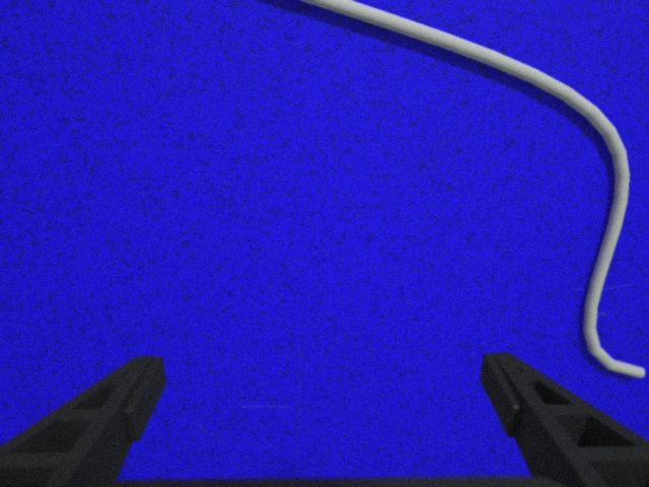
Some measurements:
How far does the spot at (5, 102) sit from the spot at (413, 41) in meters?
About 0.168 m
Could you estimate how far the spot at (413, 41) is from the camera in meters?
About 0.213 m
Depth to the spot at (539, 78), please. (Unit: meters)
About 0.217 m
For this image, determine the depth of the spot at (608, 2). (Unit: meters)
About 0.215 m
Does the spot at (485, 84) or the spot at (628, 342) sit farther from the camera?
The spot at (628, 342)
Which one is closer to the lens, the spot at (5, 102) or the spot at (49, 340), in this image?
The spot at (5, 102)
